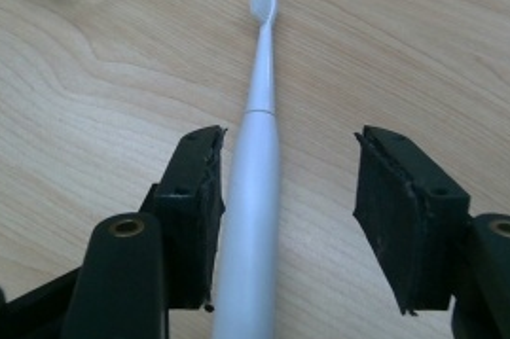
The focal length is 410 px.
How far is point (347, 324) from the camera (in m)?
0.180
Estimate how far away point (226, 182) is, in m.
0.204
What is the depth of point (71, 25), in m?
0.245
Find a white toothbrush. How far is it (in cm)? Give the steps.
Pixel: (253, 180)
Opposite edges: (231, 170), (280, 175)
Span in the image = √((280 − 231)² + (175 − 170)²) = 49 px
Real span ≈ 2.3 cm
Distance from the camera = focal length × real span ÷ span in the image = 410 × 2.3 ÷ 49 = 19.2 cm
